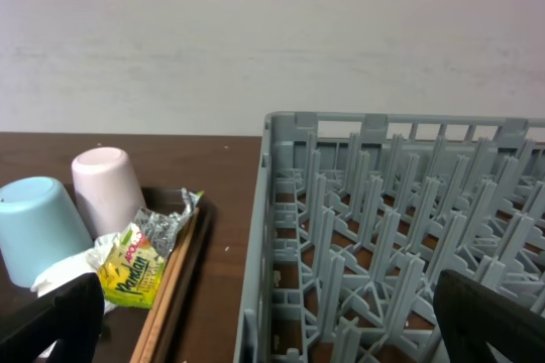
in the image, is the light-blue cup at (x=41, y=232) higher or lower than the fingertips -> higher
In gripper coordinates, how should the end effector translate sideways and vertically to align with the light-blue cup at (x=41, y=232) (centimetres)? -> 19.6 cm to the left / 8.6 cm down
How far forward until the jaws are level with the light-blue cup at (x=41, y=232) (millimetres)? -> 162 mm
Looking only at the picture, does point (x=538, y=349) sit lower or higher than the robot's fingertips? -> lower
